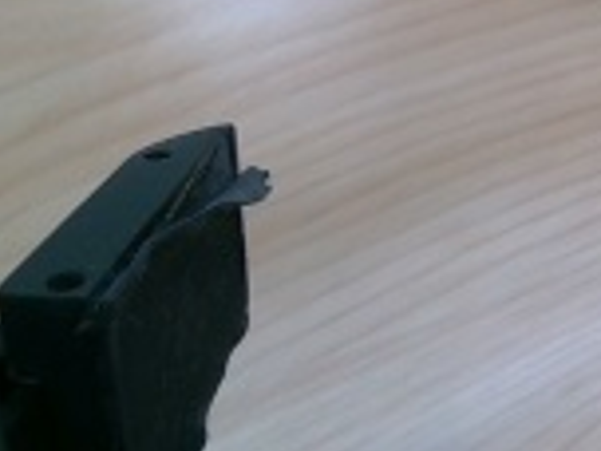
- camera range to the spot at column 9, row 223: 6.5 inches.
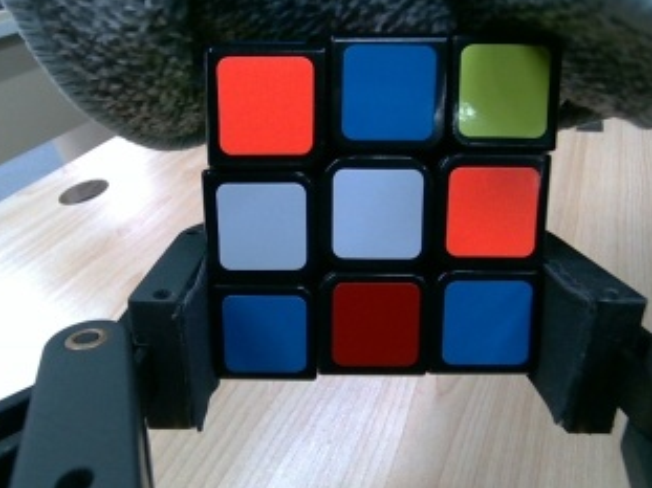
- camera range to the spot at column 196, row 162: 18.5 inches.
